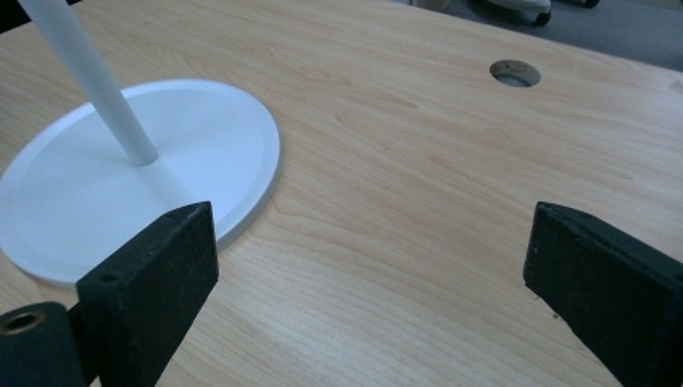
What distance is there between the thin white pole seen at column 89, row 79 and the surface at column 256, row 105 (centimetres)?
about 12.7 cm

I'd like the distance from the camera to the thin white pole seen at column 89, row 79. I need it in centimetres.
about 20.9 cm

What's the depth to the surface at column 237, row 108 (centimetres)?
about 30.6 cm

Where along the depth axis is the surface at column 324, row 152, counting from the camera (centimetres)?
about 28.9 cm

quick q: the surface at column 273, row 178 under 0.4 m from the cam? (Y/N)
Y

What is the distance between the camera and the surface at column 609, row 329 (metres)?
about 0.070 m

